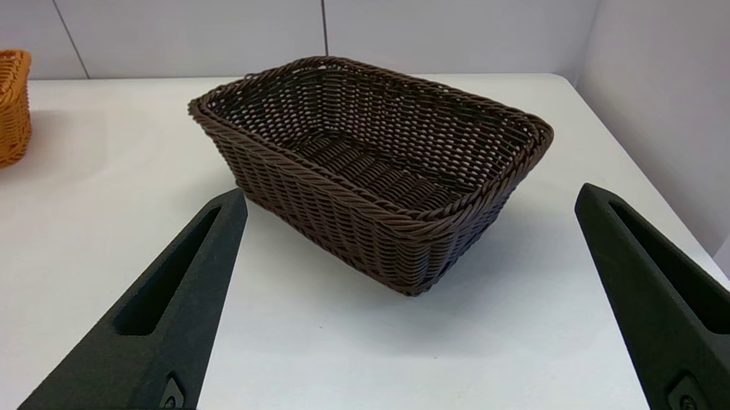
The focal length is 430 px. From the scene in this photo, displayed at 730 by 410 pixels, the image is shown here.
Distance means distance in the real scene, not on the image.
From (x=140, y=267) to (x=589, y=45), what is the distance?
0.704 meters

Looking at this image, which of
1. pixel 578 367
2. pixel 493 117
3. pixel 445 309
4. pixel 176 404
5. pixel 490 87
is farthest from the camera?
pixel 490 87

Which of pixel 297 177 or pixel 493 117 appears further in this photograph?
pixel 493 117

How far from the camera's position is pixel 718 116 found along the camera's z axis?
0.411 metres

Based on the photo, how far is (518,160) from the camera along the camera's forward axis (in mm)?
325

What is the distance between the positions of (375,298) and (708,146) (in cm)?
36.7

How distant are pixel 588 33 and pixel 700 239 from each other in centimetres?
39.9

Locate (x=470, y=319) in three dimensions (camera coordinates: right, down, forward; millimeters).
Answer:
(78, 85, 318)

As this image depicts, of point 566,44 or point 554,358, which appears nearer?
point 554,358

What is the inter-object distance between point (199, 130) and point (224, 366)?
38.8 cm

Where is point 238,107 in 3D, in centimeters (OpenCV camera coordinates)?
(-12.8, -9.9, 44.2)

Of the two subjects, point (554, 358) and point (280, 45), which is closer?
point (554, 358)

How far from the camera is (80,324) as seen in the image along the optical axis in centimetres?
32.8

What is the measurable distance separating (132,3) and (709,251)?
0.825 metres

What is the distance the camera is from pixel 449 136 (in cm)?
43.6

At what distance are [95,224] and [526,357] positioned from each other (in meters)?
0.410

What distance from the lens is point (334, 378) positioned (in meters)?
0.283

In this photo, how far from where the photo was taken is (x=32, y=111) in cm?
66.3

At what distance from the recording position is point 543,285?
0.342 metres

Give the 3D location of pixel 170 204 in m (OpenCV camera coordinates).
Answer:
(-0.203, 0.000, 0.453)

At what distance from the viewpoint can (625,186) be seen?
0.448 metres

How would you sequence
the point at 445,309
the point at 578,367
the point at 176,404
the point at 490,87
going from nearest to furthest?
the point at 176,404 → the point at 578,367 → the point at 445,309 → the point at 490,87

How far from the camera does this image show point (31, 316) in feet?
1.101
